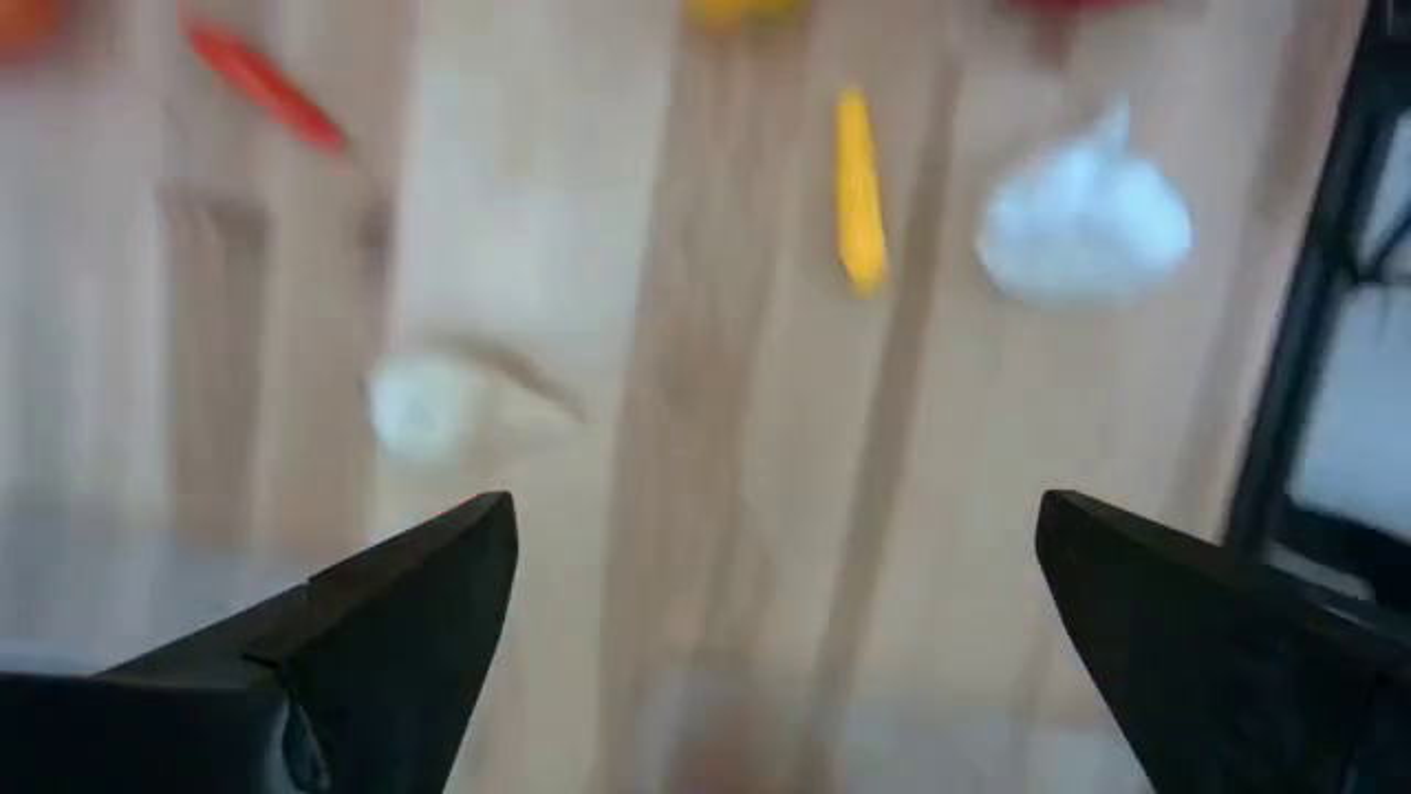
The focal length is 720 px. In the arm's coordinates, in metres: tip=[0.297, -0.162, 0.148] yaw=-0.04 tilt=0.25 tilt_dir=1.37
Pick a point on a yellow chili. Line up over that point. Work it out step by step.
Yellow chili: at (856, 188)
Spot straight below the gripper: (724, 415)
Error right in the picture: about 0.043 m
Error up in the picture: about 0.078 m
Picture right, in the arm's axes = (cos(yaw), sin(yaw)) = (cos(-0.04), sin(-0.04)) = (0.999, -0.040)
Picture up, in the arm's axes = (-sin(yaw), cos(yaw)) = (0.040, 0.999)
Move = error right * picture right + error up * picture up = 0.043 * (0.999, -0.040) + 0.078 * (0.040, 0.999) = (0.046, 0.076) m
Goal = tip + move = (0.297, -0.162) + (0.046, 0.076) = (0.343, -0.086) m
Distance to move = sqrt(0.046^2 + 0.076^2) = 0.089 m
Lined up before moving (within 0.02 m)? 0.089 >= 0.02, so no
